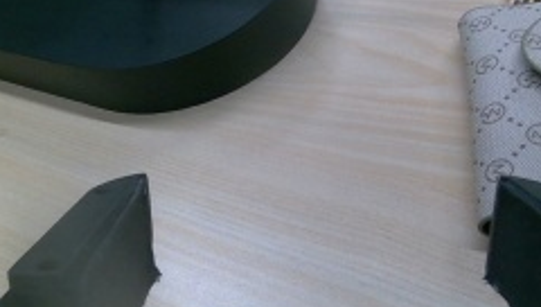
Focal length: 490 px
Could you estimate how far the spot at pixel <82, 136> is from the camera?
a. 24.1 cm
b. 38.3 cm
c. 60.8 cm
a
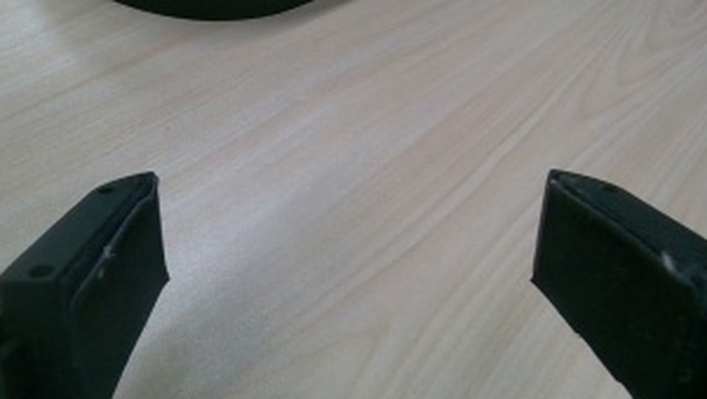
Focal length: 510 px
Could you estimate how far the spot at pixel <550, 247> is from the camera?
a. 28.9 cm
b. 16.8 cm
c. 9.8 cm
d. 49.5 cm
c
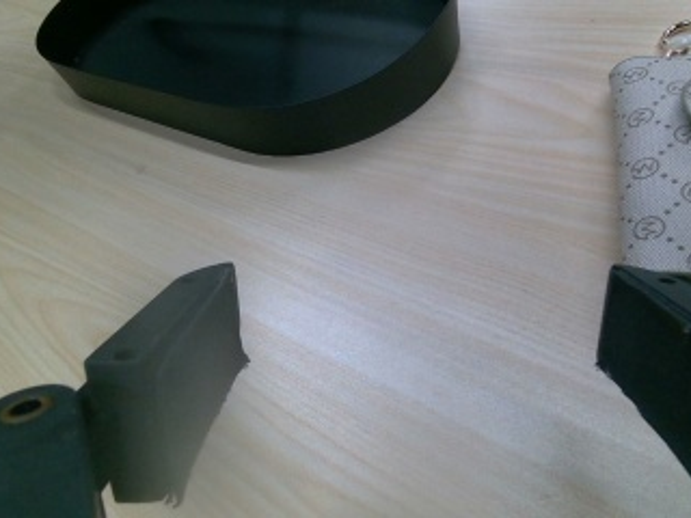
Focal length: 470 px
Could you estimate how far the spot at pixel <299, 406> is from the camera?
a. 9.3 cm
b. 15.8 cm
b
